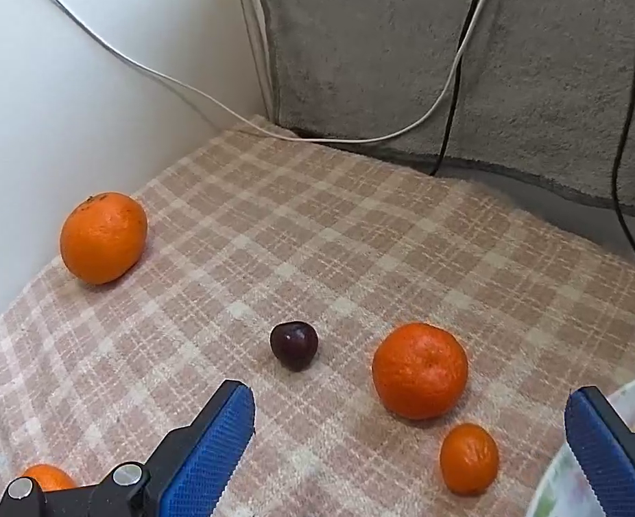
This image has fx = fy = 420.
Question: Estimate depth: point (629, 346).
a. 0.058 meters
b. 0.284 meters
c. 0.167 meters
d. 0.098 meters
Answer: c.

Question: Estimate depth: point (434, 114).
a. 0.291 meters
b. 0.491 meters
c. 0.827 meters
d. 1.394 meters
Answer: a.

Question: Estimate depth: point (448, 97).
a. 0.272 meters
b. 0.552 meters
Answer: a.

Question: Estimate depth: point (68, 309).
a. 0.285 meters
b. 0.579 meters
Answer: a.

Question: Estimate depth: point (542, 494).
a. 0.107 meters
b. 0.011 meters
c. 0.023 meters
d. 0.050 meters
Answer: a.

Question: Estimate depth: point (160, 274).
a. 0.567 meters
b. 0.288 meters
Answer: b.

